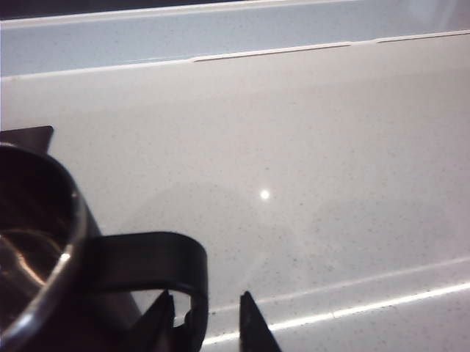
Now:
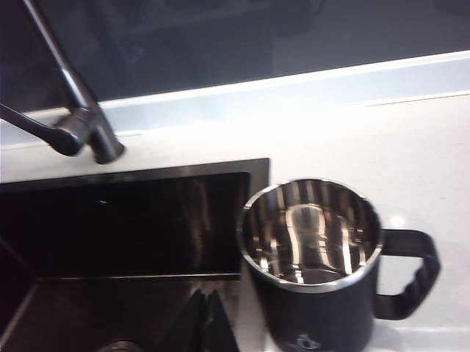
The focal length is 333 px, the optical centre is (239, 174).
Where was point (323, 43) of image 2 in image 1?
out of view
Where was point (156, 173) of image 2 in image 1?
out of view
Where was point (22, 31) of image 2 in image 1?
out of view
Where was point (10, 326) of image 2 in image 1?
out of view
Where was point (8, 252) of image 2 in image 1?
out of view
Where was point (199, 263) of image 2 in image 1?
out of view
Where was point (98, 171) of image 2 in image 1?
out of view
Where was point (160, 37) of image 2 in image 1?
out of view
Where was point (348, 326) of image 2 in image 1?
out of view
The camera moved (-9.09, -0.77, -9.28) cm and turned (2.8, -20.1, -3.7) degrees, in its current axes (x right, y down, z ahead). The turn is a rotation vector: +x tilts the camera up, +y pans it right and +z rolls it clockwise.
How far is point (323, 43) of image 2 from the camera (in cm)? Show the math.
In image 1: out of view, so can't triangulate
Depth ~ 45.1 cm
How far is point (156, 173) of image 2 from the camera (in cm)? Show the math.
In image 1: out of view, so can't triangulate
Depth ~ 44.4 cm
